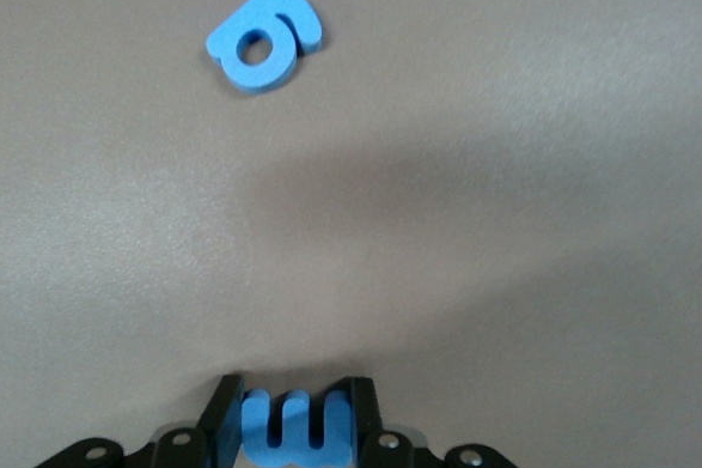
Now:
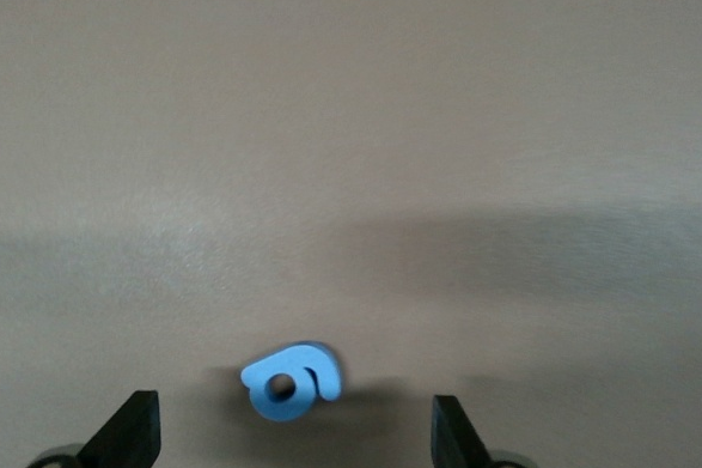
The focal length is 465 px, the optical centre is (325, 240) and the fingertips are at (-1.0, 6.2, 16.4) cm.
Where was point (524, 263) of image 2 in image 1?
out of view
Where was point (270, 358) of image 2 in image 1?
[238, 13]
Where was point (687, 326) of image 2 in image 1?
out of view
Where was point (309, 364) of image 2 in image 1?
[281, 10]
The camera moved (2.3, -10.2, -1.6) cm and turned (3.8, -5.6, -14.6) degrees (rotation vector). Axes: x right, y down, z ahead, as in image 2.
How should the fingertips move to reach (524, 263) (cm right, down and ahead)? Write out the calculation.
Match in image 1: out of view, so can't triangulate
Estimated depth ≈ 16.4 cm
Right of the camera = (x - centre x) * depth / focal length = (524 - 325) * 16.4 / 465 = 7.0 cm
Down from the camera = (y - centre y) * depth / focal length = (263 - 240) * 16.4 / 465 = 0.8 cm
Offset = (right, down, depth) - fingertips = (7.0, 0.8, 16.4) - (-1.0, 6.2, 16.4) = (8.0, -5.4, 0.0) cm
Is that point where the fingertips would close? no
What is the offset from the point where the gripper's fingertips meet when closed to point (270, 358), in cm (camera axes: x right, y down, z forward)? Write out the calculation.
Match in image 1: (238, 13)
Lens distortion: small
Without the rotation = (238, 13) rotated by (-3.8, 5.6, 14.6) degrees = (339, 43)
Disparity in y = 43 - 358 = -315 px
Pixels from centre = 43 - 240 = -197 px
Depth = (focal length * move down - pixels from centre * move ahead) / disparity = (465 * (-10.2) - (-197) * (-1.6)) / (-315) = (-4743 - 315.2) / (-315) = -5058.2 / (-315) = 16.1 cm
Right of the camera = (x - centre x) * depth / focal length = (270 - 325) * 16.1 / 465 = -1.9 cm
Down from the camera = (y - centre y) * depth / focal length = (358 - 240) * 16.1 / 465 = 4.1 cm
Offset = (right, down, depth) - fingertips = (-1.9, 4.1, 16.1) - (-1.0, 6.2, 16.4) = (-0.9, -2.1, -0.3) cm
Is that point where the fingertips would close? no
